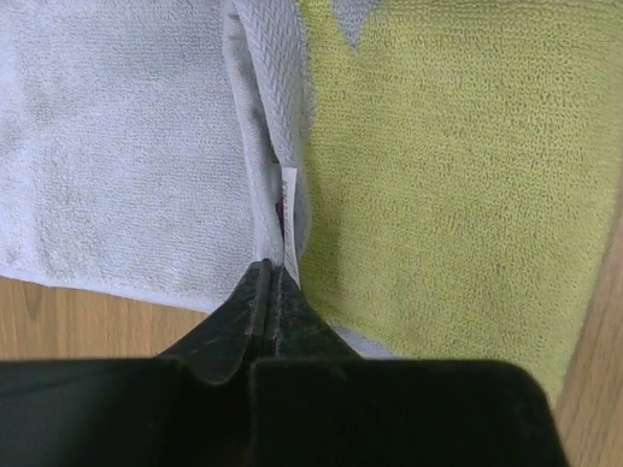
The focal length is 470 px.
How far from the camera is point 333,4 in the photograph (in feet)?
0.443

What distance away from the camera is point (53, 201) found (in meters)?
0.205

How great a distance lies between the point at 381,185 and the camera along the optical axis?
150mm

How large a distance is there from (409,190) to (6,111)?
176mm

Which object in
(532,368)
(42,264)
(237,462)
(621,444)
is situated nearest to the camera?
(237,462)

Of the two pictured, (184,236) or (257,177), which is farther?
(184,236)

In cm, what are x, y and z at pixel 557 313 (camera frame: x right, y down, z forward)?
(7.3, 2.4, 14.2)

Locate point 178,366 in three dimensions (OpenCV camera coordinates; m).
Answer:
(-0.011, 0.011, 0.040)

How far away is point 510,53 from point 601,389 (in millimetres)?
121

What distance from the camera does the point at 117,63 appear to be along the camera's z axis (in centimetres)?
18.1

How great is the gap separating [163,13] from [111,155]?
2.39 inches

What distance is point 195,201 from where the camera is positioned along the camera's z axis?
0.184m

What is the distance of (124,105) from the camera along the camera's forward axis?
0.185 m

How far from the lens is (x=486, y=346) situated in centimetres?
14.7

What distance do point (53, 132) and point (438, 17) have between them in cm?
16.1

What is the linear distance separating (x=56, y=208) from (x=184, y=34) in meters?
0.098

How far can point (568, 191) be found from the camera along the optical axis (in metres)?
0.134

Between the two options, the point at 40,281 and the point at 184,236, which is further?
the point at 40,281

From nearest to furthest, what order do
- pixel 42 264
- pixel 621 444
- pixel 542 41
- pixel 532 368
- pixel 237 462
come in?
1. pixel 237 462
2. pixel 542 41
3. pixel 532 368
4. pixel 621 444
5. pixel 42 264

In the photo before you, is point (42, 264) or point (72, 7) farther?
point (42, 264)

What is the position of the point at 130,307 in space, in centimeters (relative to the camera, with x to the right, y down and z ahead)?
(-8.2, 3.4, 21.1)

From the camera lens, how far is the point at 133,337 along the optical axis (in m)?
0.215

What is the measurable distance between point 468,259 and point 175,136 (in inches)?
4.59
